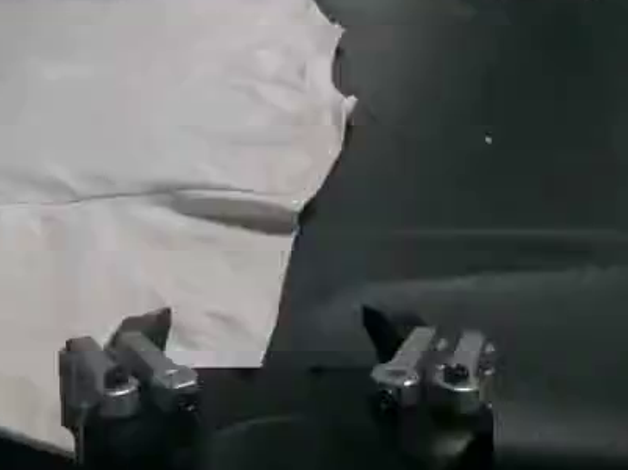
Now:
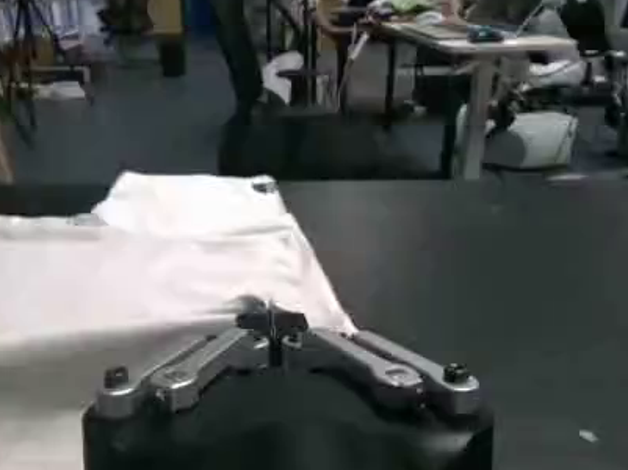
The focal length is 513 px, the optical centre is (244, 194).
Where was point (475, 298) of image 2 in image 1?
[442, 69]
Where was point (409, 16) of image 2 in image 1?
out of view
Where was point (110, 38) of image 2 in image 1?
out of view
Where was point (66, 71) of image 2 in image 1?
out of view
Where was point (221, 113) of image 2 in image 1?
out of view
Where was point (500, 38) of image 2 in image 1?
out of view
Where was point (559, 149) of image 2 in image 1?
hidden
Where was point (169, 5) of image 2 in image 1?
out of view
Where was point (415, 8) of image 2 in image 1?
out of view
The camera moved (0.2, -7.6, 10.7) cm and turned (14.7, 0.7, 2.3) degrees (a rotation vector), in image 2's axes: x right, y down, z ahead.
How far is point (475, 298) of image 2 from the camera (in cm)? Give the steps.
In image 1: (442, 69)
Lens distortion: small
With the camera's turn undone = (442, 69) rotated by (-14.7, -0.7, -2.3) degrees = (427, 196)
Disparity in y = 196 − 298 = -102 px
Pixels from centre = 196 − 194 = 2 px
Depth = (focal length × move down − pixels from centre × move ahead) / disparity = (513 × (-7.6) − 2 × 10.7) / (-102) = (-3898.8 − 21.4) / (-102) = -3920.2 / (-102) = 38.4 cm
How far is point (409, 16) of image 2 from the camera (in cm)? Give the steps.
In image 1: out of view, so can't triangulate
Depth by eye ≈ 205.3 cm
